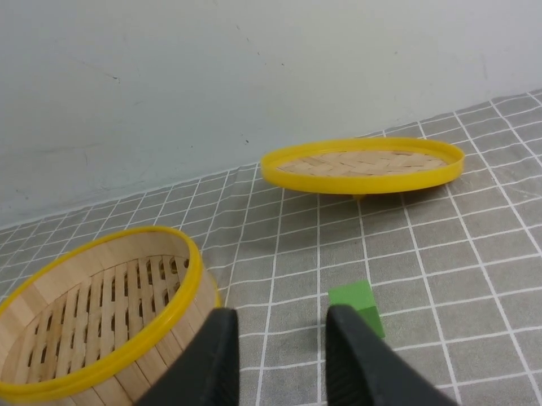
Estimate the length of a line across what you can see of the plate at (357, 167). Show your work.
Real size ≈ 20.4 cm
Edges: (261, 169), (463, 165)
Apparent size = √((463 − 261)² + (169 − 165)²) = 202 px
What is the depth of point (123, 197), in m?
0.844
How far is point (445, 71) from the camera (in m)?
0.677
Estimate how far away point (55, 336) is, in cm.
51.2
